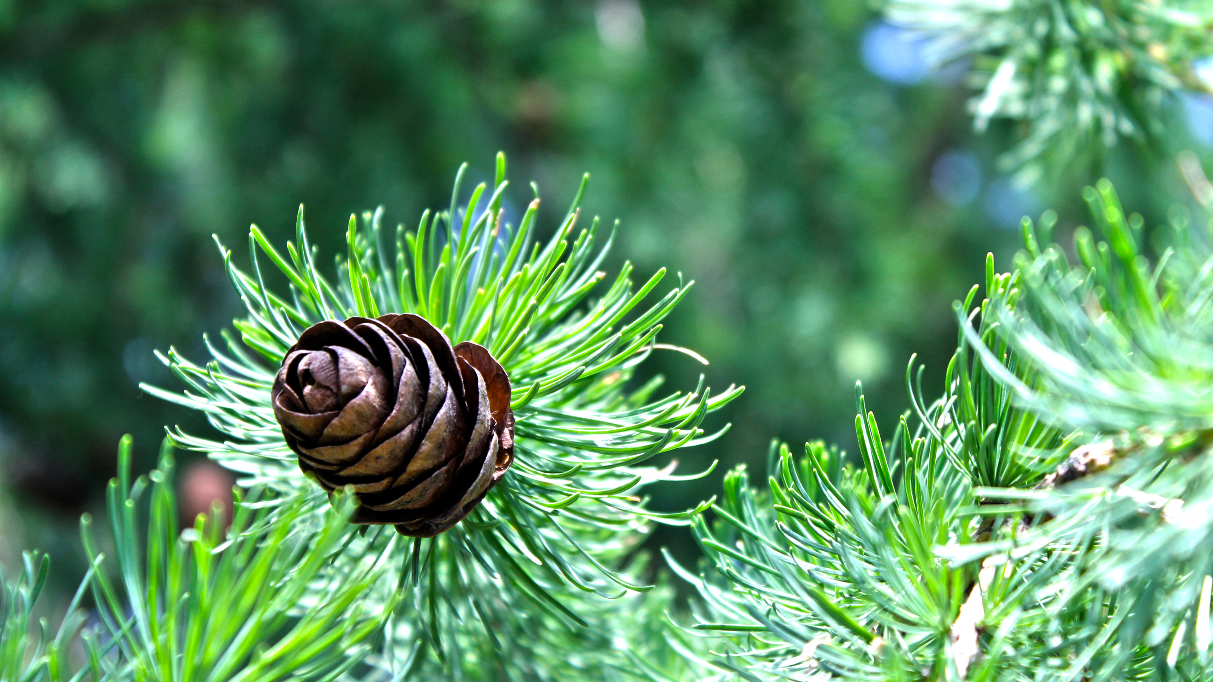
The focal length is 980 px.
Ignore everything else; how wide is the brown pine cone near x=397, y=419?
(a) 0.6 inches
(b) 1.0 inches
(b)
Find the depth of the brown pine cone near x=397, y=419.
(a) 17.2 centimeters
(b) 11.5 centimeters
(b)
